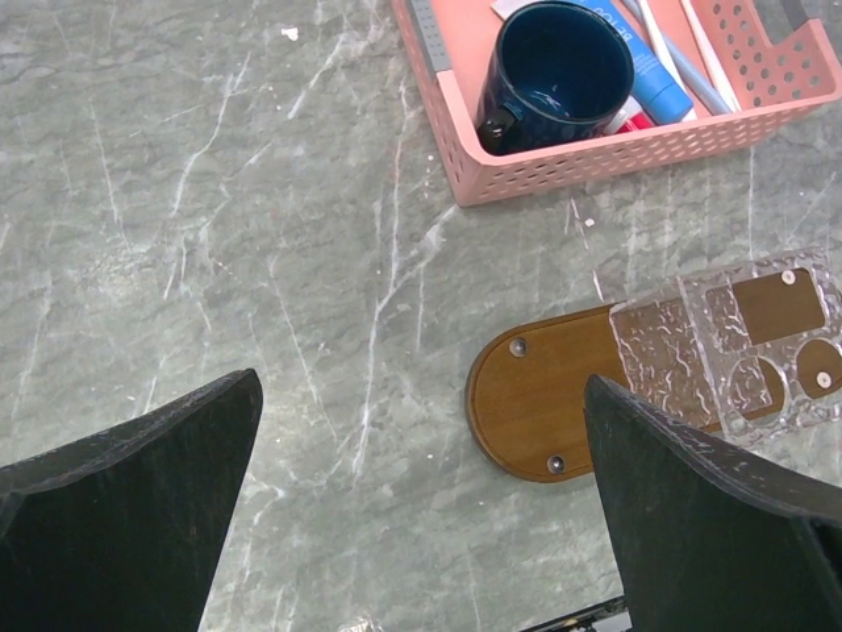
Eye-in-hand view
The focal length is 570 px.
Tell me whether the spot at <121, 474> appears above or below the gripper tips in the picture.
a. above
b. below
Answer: b. below
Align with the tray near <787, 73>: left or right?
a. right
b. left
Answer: a. right
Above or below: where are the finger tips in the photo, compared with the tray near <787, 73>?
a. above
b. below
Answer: b. below
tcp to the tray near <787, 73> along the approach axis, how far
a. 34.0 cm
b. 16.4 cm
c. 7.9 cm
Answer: a. 34.0 cm
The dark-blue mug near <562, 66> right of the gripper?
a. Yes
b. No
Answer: a. Yes
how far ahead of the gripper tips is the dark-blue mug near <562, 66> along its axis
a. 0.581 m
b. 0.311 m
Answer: b. 0.311 m
